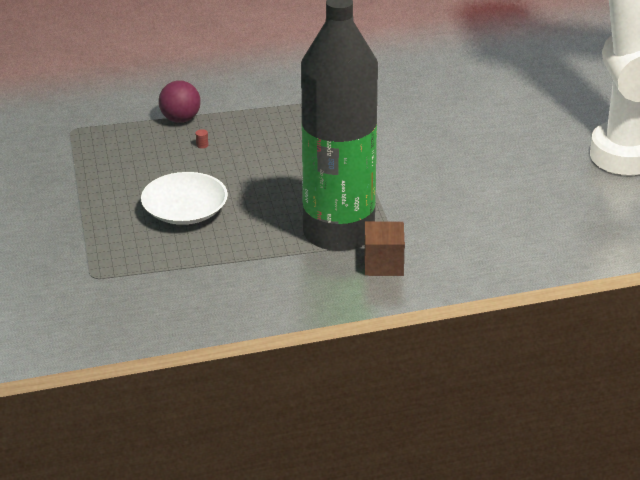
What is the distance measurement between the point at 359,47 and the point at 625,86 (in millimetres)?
383

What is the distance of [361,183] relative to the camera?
186.3 cm

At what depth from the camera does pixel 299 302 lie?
1.832 m

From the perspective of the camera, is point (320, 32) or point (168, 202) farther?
point (168, 202)

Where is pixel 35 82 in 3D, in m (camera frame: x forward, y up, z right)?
(2.240, 0.222, -0.401)

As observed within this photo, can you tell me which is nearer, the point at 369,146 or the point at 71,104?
the point at 369,146

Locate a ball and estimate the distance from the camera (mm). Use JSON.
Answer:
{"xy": [179, 101], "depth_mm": 2110}

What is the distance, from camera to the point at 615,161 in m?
2.029

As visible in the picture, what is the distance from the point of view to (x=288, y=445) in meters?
1.640

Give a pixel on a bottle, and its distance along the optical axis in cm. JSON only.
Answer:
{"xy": [338, 132], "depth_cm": 181.2}

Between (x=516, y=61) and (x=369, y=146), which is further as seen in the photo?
(x=516, y=61)

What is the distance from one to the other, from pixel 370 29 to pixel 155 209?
55.4cm

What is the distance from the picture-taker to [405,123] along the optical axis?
214.6 centimetres

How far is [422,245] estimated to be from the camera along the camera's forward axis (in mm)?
1920

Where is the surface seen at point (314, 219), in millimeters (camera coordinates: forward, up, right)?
(1897, 24, -7)

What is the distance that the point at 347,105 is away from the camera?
1.791 metres

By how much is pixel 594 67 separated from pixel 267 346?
0.902 meters

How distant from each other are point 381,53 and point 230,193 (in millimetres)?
413

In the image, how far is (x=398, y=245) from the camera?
1.846 meters
